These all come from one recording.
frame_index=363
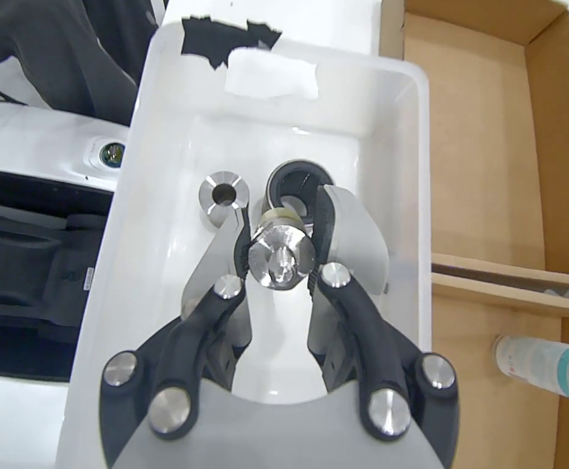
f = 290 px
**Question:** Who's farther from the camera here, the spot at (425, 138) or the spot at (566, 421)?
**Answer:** the spot at (566, 421)

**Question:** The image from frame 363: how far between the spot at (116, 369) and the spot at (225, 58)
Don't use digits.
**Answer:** two hundred fourteen millimetres

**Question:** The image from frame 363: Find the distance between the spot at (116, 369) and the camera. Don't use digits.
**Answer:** seventy-three millimetres

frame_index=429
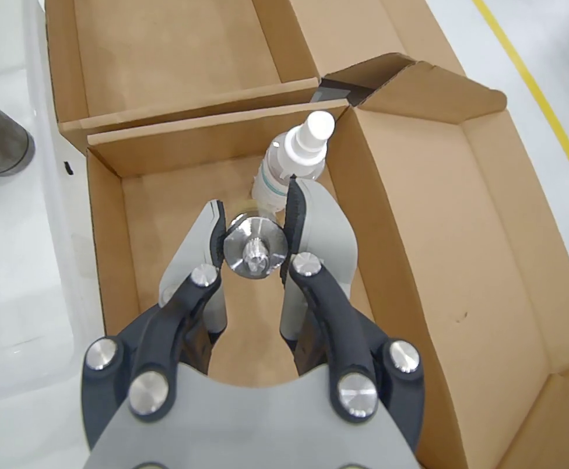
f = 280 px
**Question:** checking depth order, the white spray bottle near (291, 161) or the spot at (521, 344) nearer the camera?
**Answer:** the white spray bottle near (291, 161)

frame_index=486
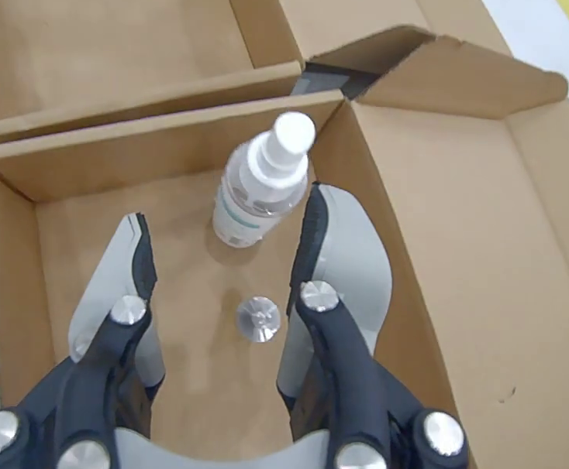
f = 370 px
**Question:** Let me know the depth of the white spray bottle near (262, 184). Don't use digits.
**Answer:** one hundred fifty-six millimetres

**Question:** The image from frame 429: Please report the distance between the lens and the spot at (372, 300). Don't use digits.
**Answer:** two hundred seventy-seven millimetres

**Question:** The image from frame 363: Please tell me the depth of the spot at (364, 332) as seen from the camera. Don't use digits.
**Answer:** seventy-five millimetres

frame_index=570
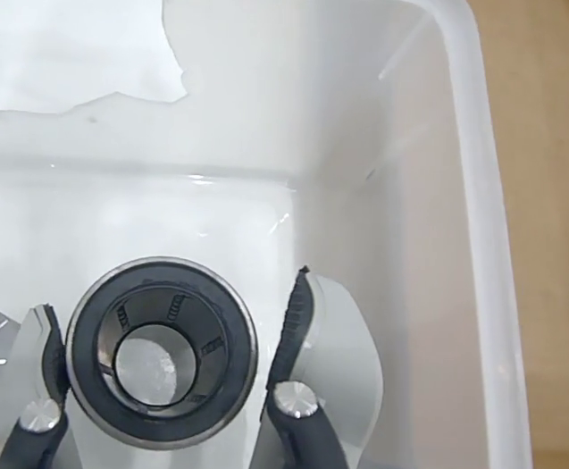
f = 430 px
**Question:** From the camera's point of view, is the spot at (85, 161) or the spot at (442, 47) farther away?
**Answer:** the spot at (85, 161)

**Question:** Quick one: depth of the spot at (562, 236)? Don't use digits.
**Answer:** two hundred forty-nine millimetres

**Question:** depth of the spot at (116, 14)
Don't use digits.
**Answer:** one hundred twenty-four millimetres

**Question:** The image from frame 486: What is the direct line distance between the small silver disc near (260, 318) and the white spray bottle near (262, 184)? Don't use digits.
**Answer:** one hundred twenty-two millimetres

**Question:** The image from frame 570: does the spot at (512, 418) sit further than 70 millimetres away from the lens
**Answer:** yes

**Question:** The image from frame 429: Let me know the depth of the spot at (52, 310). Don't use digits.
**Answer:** two hundred twenty-six millimetres

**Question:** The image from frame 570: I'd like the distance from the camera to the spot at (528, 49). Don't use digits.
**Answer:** two hundred eighty-nine millimetres

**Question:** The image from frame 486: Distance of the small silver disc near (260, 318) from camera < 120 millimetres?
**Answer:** no

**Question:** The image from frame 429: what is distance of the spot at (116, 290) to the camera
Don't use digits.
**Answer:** one hundred ninety-four millimetres

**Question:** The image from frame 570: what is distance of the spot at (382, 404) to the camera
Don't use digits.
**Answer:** one hundred thirty-six millimetres

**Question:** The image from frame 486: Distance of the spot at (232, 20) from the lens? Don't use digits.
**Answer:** three hundred two millimetres

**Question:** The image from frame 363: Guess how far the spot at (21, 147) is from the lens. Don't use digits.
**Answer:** four hundred eighty-two millimetres

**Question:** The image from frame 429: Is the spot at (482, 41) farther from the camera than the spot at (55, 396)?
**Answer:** yes

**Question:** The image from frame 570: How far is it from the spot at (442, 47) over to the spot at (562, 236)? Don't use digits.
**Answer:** one hundred sixty-one millimetres

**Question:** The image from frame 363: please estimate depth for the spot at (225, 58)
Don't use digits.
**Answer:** two hundred nine millimetres

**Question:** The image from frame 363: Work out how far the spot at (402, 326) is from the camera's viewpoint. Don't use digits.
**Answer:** one hundred ninety-four millimetres

